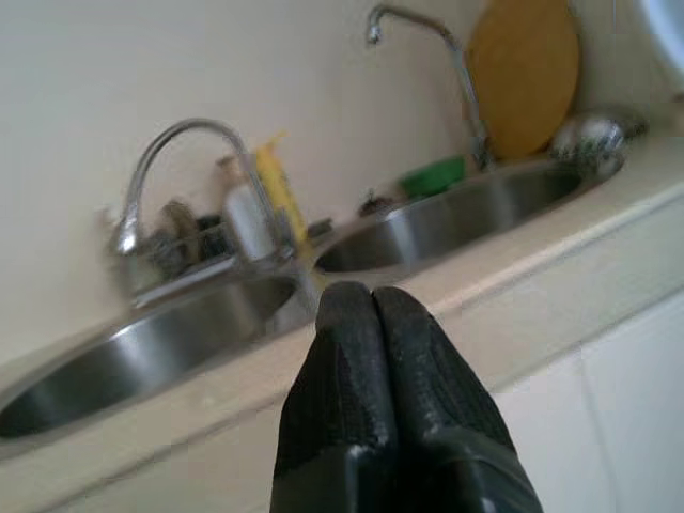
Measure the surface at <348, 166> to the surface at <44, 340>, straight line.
About 63.9 centimetres.
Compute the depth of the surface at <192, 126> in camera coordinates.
It's roughly 65.1 centimetres from the lens.
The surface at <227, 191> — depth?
Somewhere near 78.9 centimetres.
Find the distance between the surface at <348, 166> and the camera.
Somewhere near 86.6 centimetres.
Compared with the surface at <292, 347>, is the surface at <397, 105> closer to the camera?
Nope.
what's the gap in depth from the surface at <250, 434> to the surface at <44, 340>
48.1 centimetres behind.
